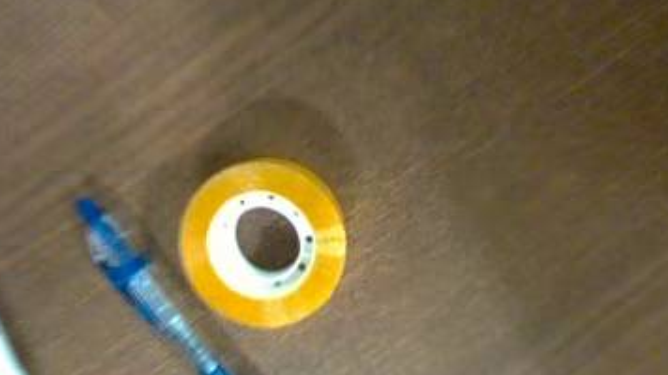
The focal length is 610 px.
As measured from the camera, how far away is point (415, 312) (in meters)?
0.22

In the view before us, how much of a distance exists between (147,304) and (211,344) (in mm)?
28

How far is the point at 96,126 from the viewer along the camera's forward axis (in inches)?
8.60

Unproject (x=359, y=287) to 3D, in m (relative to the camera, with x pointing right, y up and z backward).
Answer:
(0.009, -0.036, -0.220)

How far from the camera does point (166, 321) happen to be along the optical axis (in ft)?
0.71

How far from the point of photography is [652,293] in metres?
0.21

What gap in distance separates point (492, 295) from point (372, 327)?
45 millimetres

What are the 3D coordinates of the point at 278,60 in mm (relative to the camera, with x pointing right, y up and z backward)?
(-19, 44, -212)

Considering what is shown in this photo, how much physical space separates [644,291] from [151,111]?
0.613ft

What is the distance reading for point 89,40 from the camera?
8.47 inches

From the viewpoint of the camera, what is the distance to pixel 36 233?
22.4 cm

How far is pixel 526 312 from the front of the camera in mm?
218

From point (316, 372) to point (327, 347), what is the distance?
0.01 m

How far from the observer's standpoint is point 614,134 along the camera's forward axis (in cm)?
20.9

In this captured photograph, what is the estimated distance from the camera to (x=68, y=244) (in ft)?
0.73

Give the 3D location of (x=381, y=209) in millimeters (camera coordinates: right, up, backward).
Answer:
(17, -8, -217)

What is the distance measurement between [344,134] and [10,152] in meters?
0.12

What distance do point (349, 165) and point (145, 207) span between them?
0.08 meters
